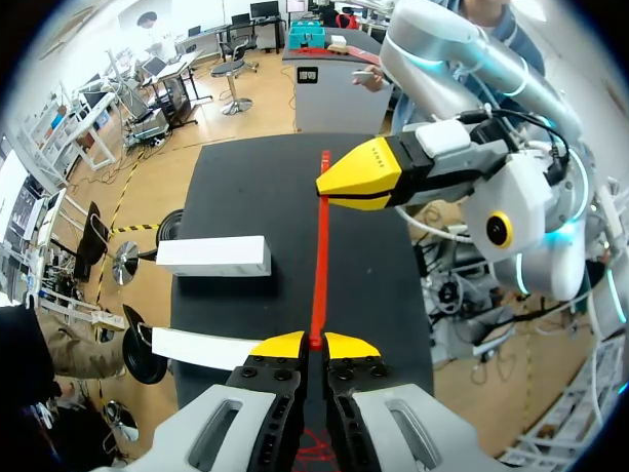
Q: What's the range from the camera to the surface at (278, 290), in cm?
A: 52.0 cm
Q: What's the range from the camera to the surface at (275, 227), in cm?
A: 59.4 cm
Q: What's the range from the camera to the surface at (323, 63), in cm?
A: 122.2 cm
